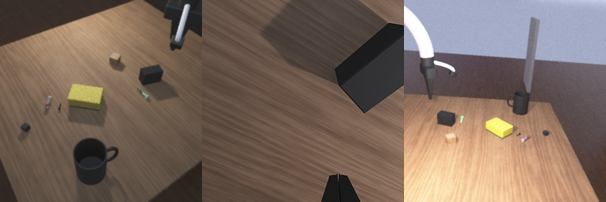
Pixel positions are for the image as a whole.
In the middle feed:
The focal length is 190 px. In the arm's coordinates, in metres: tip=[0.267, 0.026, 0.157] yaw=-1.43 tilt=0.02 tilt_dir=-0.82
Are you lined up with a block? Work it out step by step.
Block: pixel (382, 65)
Spot straight below the gripper: (330, 104)
Gap right in the image ≈ 0.040 m
Gap up in the image ≈ 0.063 m
Image right, in the arm's axes = (cos(yaw), sin(yaw)) = (cos(-1.43), sin(-1.43)) = (0.140, -0.990)
Image up, in the arm's axes = (-sin(yaw), cos(yaw)) = (0.990, 0.140)
Move = gap right × image right + gap up × image up = 0.040 × (0.140, -0.990) + 0.063 × (0.990, 0.140) = (0.068, -0.031) m
Goal = tip + move = (0.267, 0.026) + (0.068, -0.031) = (0.335, -0.005) m
Length of the move = √(0.068² + (-0.031)²) = 0.075 m
Lined up (within 0.02 m)? 0.075 ≥ 0.02, so no
